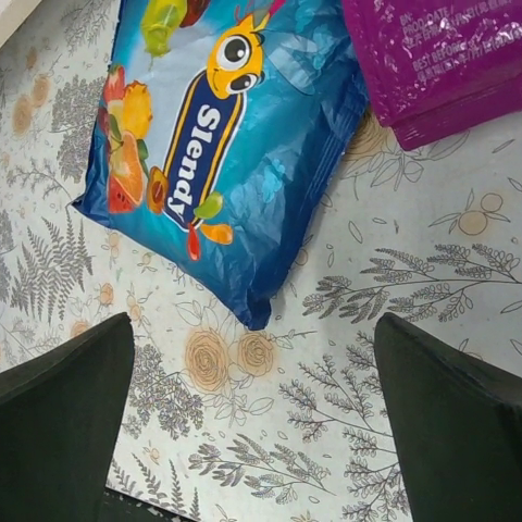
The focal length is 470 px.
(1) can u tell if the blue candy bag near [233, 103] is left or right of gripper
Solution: Pretty sure it's left.
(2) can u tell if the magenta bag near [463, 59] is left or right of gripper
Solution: Pretty sure it's right.
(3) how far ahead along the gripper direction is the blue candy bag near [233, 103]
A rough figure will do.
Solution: Something like 0.13 m.
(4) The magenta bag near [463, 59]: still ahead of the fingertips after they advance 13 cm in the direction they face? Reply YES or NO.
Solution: NO
